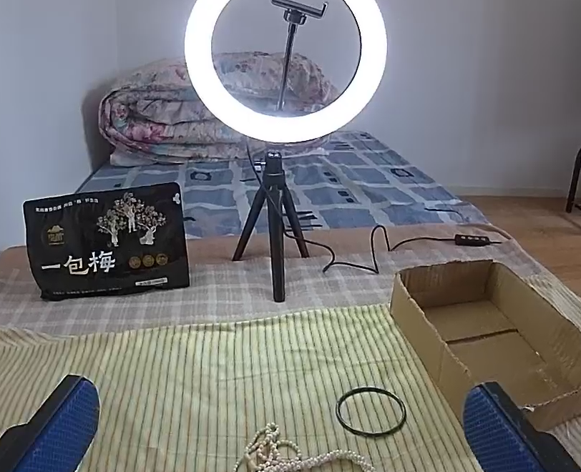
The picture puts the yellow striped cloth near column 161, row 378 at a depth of 0.45 m.
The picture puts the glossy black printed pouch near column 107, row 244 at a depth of 0.58 m.
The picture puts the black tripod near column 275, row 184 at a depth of 0.62 m.
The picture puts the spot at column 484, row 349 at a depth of 0.49 m.
